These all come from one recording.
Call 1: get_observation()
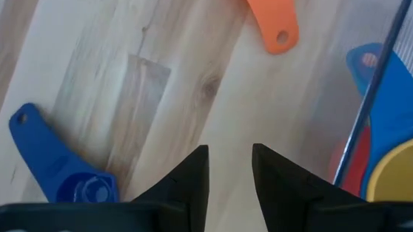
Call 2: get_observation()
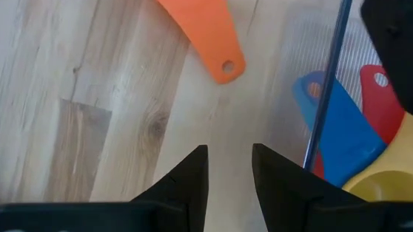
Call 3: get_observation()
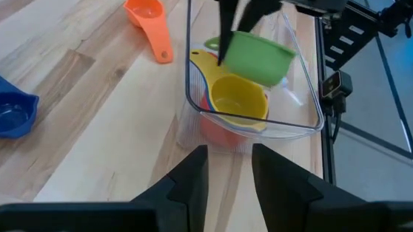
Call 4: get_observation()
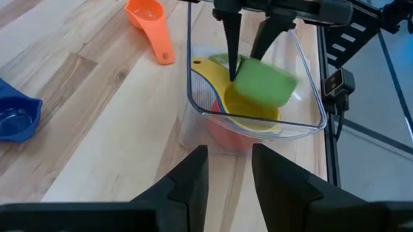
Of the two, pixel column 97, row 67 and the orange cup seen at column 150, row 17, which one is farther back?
The orange cup seen at column 150, row 17.
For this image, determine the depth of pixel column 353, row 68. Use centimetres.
222.3 centimeters.
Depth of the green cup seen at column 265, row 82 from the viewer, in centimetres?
25.4 centimeters.
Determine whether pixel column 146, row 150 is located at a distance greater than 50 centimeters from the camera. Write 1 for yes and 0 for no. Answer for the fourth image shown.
0
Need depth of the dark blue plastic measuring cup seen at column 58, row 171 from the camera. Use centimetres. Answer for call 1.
19.4 centimeters.
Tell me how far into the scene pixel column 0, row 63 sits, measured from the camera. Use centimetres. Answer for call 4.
29.1 centimeters.
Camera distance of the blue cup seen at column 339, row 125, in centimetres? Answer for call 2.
14.3 centimeters.
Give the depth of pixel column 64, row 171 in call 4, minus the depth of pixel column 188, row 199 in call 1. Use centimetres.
18.8 centimeters.
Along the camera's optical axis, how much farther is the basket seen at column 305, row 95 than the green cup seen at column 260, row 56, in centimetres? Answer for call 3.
20.3 centimeters.
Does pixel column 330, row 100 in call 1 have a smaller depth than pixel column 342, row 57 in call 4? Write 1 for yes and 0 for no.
1
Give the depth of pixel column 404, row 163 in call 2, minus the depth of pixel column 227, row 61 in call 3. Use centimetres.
-10.9 centimeters.
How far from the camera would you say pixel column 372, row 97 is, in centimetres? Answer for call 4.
205.2 centimeters.
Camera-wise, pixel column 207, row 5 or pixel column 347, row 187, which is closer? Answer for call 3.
Pixel column 207, row 5.
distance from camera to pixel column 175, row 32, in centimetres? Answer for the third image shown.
42.0 centimeters.
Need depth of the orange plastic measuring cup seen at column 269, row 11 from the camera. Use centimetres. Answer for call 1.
18.6 centimeters.
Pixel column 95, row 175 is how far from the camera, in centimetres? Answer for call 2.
18.7 centimeters.
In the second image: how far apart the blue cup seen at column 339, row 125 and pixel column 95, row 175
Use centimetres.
17.7 centimeters.
